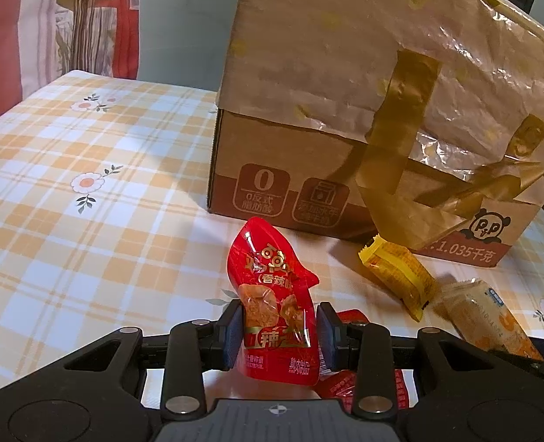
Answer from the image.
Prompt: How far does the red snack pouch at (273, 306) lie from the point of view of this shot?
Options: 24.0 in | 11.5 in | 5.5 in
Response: 5.5 in

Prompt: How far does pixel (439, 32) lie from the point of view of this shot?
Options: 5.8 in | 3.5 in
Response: 5.8 in

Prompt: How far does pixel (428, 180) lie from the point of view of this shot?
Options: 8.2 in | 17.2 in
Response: 8.2 in

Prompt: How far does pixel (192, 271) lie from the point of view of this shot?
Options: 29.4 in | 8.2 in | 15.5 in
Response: 8.2 in

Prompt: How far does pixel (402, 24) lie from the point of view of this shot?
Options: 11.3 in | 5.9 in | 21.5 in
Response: 5.9 in

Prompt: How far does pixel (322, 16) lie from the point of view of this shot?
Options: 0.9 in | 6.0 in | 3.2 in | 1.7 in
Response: 6.0 in

